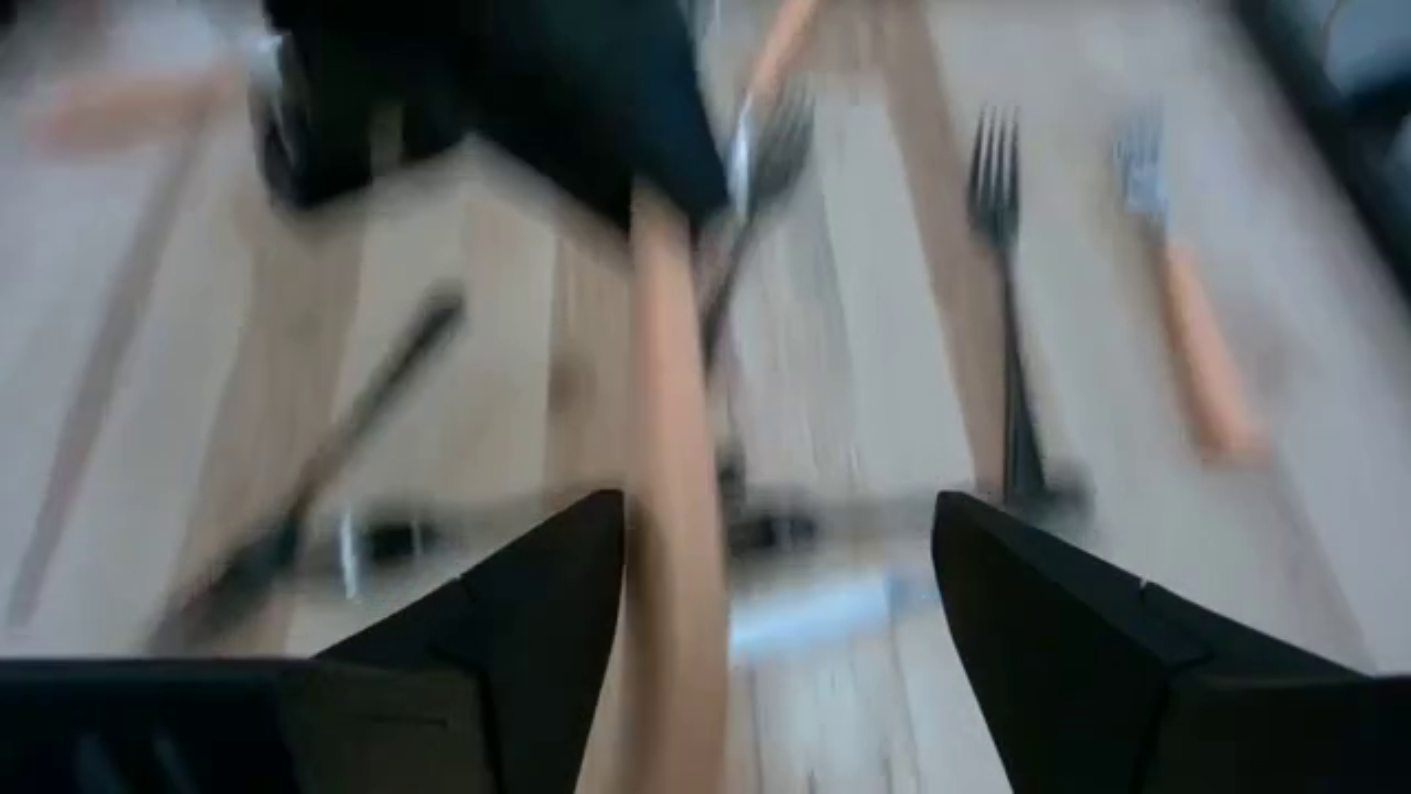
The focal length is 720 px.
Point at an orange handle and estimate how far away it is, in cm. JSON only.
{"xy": [1222, 415], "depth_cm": 29.7}
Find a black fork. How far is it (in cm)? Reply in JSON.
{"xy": [997, 135], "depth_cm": 37.9}
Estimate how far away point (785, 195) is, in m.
0.355
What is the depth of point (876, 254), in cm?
34.1
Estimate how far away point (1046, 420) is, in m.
0.305
